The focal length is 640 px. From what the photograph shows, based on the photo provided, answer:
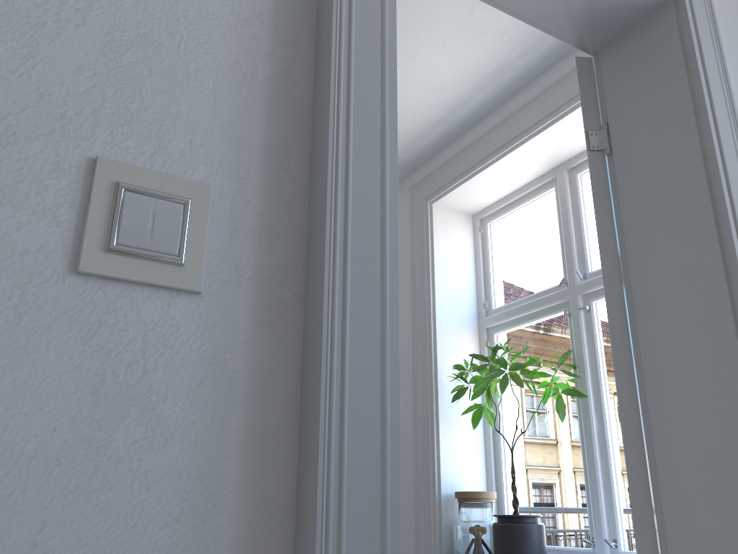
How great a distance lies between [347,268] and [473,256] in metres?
3.03

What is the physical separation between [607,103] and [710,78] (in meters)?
0.23

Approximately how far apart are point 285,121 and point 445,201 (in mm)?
2874

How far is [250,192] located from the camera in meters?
0.75

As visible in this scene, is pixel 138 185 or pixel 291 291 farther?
pixel 291 291

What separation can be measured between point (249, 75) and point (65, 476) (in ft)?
1.65

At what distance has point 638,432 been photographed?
1290mm

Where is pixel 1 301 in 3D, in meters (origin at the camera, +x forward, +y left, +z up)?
(0.58, 0.34, -0.02)

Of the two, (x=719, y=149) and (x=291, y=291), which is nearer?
(x=291, y=291)

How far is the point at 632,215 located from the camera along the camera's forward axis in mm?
1400

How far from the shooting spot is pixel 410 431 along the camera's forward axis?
341 cm

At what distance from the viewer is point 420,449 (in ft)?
10.8

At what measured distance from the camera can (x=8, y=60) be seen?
649mm

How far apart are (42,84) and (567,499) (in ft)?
9.20

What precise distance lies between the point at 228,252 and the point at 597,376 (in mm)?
2461

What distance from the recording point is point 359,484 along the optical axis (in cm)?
66

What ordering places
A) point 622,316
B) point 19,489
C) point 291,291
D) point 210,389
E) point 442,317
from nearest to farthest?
point 19,489
point 210,389
point 291,291
point 622,316
point 442,317

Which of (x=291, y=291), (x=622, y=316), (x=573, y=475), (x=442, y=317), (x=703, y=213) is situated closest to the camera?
(x=291, y=291)

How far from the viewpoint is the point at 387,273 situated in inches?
29.7

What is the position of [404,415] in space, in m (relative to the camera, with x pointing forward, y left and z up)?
(3.49, -0.19, -0.72)

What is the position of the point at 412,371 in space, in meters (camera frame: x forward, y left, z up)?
(3.47, -0.24, -0.49)

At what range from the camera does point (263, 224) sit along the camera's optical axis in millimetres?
746

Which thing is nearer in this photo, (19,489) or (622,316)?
(19,489)
